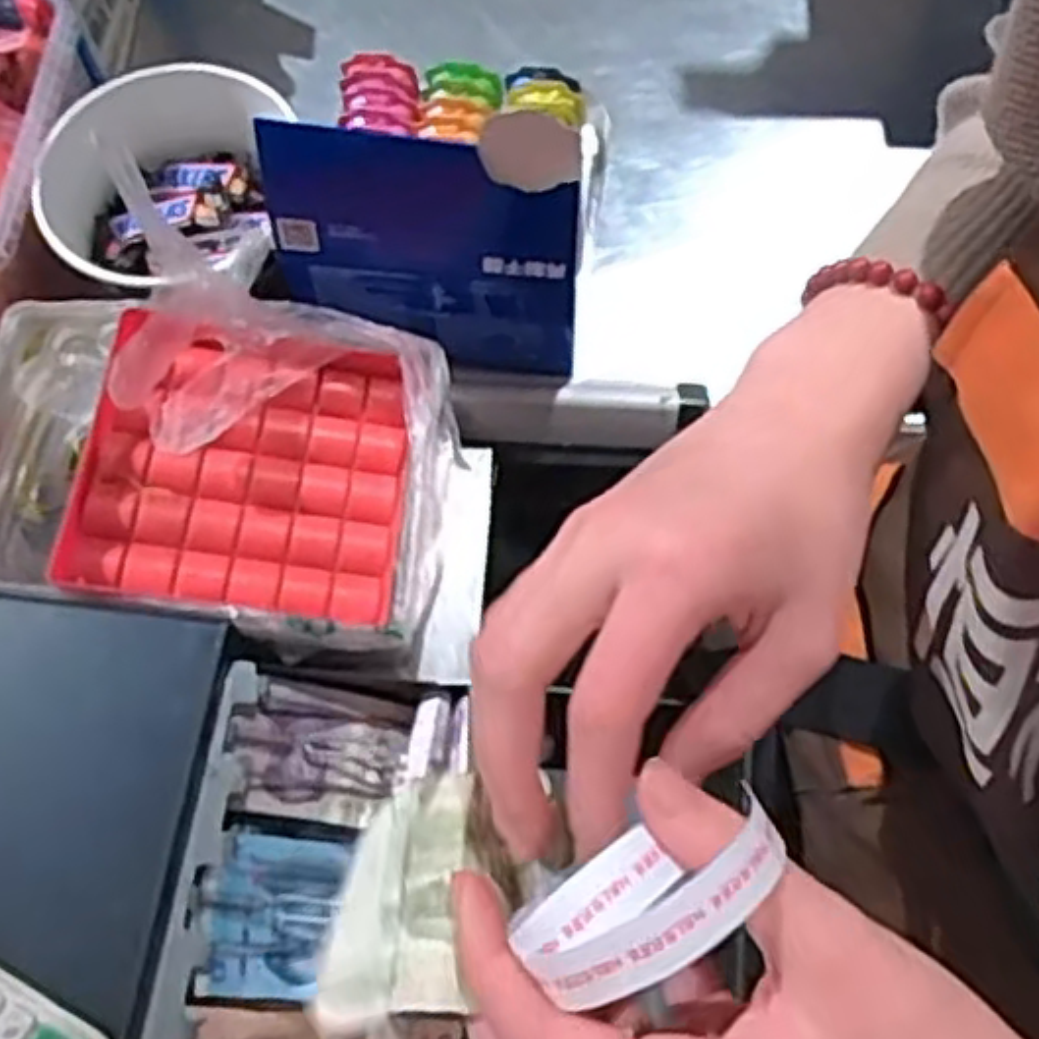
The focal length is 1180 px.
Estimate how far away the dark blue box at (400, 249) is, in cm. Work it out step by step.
Edge pixels: (265, 209), (581, 251)
True span ≈ 17.4 cm
Span in the image = sqrt((581 - 265)^2 + (251 - 209)^2) = 319 px
Depth = focal length * true span / span in the image = 1180 * 17.4 / 319 = 64.4 cm
